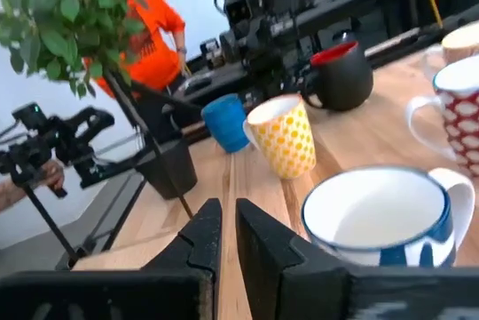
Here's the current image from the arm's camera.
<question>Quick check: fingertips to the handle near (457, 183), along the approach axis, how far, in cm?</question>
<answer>Depth-wise, along the approach, the handle near (457, 183) lies in front of the fingers by 7.5 cm.</answer>
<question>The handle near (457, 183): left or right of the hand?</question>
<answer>The handle near (457, 183) is positioned to the gripper's right.</answer>
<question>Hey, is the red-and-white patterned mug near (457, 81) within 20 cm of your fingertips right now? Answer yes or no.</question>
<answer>No</answer>
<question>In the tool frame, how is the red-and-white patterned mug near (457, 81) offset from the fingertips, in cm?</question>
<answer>Using the gripper's own axes, the move from the fingertips to the red-and-white patterned mug near (457, 81) is 22.3 cm right, 3.1 cm up and 17.8 cm forward.</answer>
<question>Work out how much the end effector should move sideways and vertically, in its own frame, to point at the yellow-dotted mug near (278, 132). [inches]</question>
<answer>The alignment correction needed for the yellow-dotted mug near (278, 132) in the gripper's frame is 3.6 in right and 1.9 in down.</answer>
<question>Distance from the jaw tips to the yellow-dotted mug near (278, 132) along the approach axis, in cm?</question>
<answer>The approach-axis offset between the TCP and the yellow-dotted mug near (278, 132) is 29.2 cm.</answer>
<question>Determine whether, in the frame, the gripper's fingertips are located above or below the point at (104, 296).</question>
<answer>In the frame, the gripper's fingertips are above the point at (104, 296).</answer>
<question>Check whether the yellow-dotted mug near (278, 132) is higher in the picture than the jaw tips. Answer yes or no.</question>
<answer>Yes.</answer>
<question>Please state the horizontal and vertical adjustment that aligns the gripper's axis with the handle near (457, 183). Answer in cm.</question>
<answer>Aligning the claw with the handle near (457, 183) in the gripper's frame takes 15.5 cm right and 2.4 cm down.</answer>
